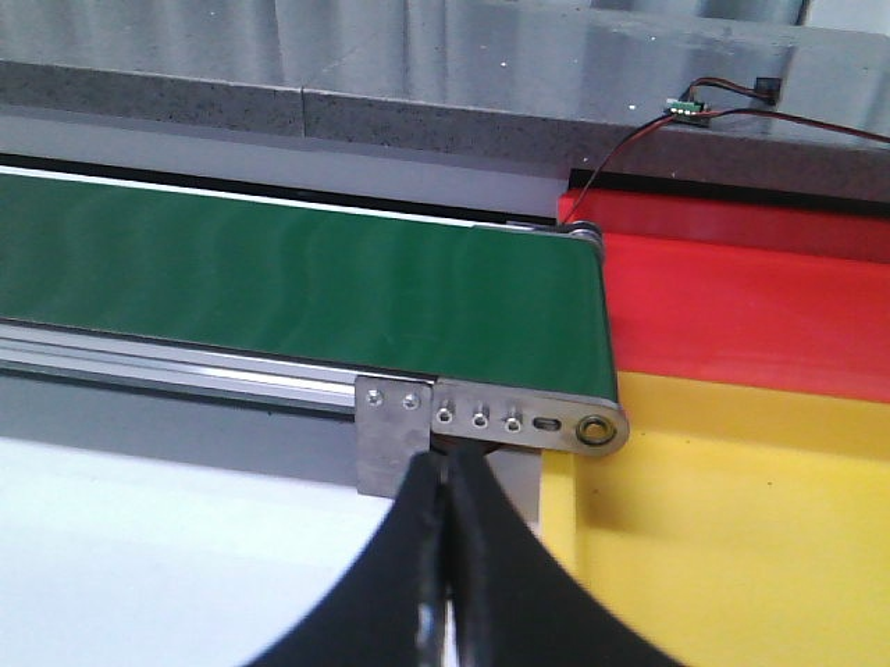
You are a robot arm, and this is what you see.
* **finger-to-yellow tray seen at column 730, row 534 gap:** 24.2 cm.
